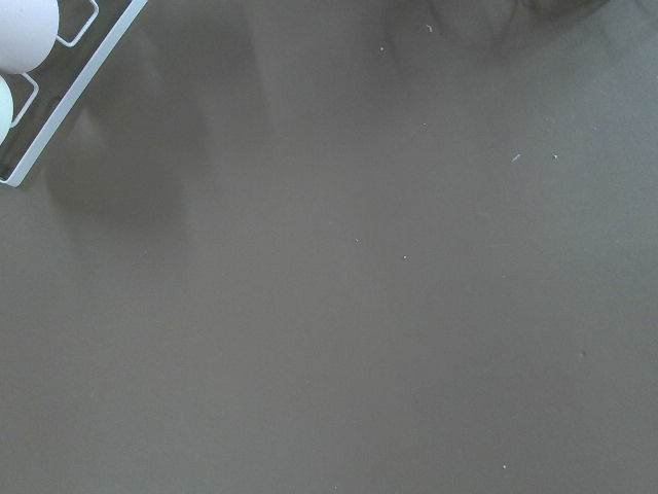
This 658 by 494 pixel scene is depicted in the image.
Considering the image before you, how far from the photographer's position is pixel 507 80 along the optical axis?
0.409 m

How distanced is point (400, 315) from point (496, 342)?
0.079 meters

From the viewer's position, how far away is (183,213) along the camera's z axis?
40.2 centimetres

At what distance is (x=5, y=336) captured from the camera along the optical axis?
39.4cm

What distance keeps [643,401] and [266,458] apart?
0.301 meters

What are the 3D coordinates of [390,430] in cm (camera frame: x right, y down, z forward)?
(4.8, 14.3, 37.9)

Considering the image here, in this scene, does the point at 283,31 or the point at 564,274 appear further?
the point at 283,31

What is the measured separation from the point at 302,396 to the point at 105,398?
160 millimetres

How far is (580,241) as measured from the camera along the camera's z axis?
39.2 cm

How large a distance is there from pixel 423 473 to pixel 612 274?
0.726ft

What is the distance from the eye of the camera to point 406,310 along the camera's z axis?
1.276 feet

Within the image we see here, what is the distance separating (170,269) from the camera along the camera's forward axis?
1.302 feet

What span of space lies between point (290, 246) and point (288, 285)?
3.2 cm

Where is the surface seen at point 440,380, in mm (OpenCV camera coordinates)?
(89, 104, 382)

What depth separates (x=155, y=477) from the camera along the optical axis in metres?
0.379

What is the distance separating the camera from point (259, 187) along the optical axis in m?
0.403

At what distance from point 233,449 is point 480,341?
0.215 m

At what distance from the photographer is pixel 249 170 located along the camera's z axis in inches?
15.95

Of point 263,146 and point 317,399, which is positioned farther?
point 263,146

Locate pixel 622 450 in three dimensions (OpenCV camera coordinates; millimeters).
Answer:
(230, 157, 373)
